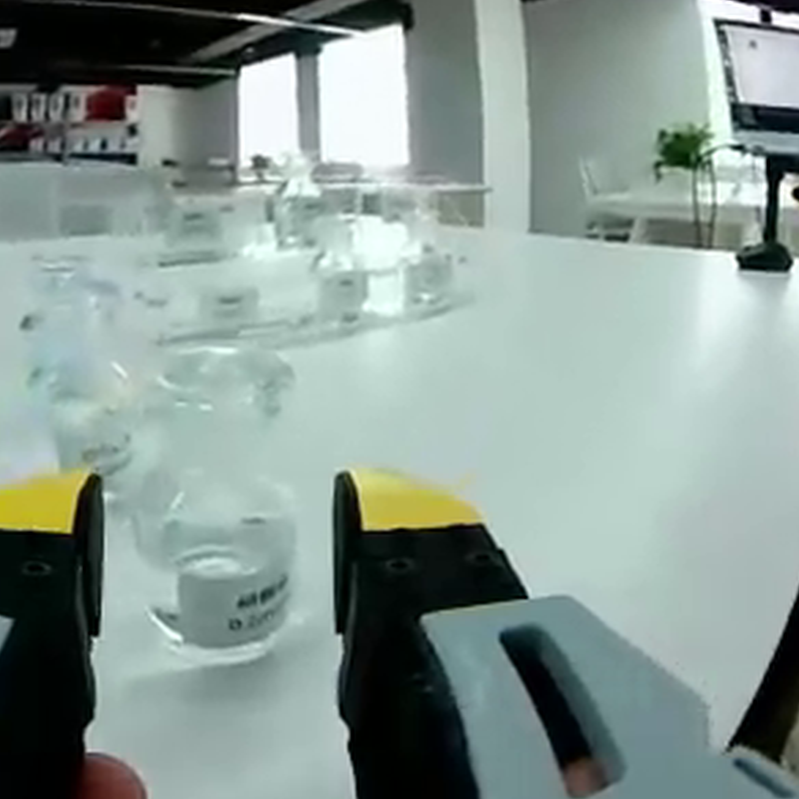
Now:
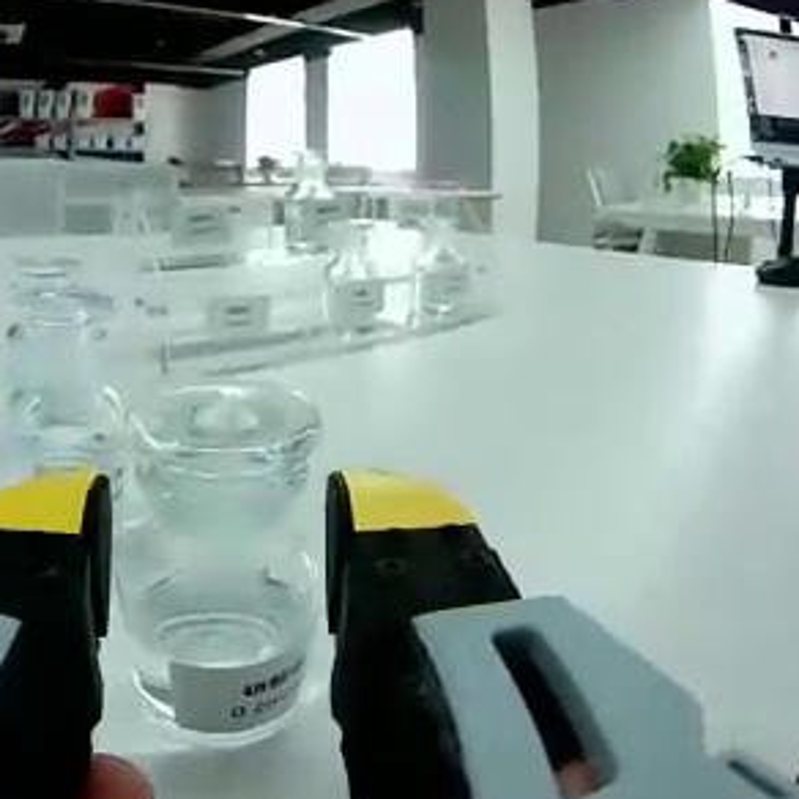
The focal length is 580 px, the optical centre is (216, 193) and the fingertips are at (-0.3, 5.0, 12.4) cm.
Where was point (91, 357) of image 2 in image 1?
[101, 340]
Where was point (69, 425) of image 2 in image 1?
[82, 399]
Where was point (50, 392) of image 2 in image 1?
[67, 369]
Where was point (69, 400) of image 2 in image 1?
[83, 377]
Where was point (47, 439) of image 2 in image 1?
[63, 411]
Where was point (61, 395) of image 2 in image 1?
[76, 372]
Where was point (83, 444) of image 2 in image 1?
[94, 416]
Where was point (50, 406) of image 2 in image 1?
[67, 381]
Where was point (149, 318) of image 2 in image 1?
[148, 310]
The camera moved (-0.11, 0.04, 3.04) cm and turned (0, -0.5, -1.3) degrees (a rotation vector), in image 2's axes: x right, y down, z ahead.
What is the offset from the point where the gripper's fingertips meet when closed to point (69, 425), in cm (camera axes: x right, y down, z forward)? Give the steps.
Same point in image 1: (82, 399)
Lens distortion: too large to triangulate
Depth ≈ 18.6 cm
Right of the camera ≈ -5.1 cm
Down from the camera ≈ 8.1 cm
Offset = (right, down, depth) - fingertips = (-5.1, 8.1, 18.6) - (-0.3, 5.0, 12.4) = (-4.8, 3.1, 6.2) cm
Would closing now pinch that exact spot? no
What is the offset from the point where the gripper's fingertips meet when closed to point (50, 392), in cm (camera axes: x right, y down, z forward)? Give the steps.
Same point in image 1: (67, 369)
Lens distortion: too large to triangulate
Depth ≈ 18.6 cm
Right of the camera ≈ -5.7 cm
Down from the camera ≈ 6.9 cm
Offset = (right, down, depth) - fingertips = (-5.7, 6.9, 18.6) - (-0.3, 5.0, 12.4) = (-5.4, 1.9, 6.2) cm
Would closing now pinch that exact spot? no
